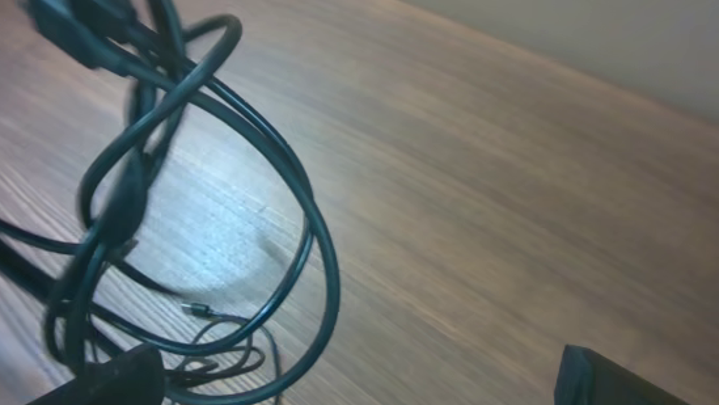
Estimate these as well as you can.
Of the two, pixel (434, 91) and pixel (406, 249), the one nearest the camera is pixel (406, 249).
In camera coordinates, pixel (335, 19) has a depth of 24.2 inches.
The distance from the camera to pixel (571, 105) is 20.2 inches.
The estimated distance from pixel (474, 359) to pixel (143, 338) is 12.3 inches.
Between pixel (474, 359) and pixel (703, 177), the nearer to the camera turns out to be pixel (474, 359).
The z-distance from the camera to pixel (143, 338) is 15.9 inches.
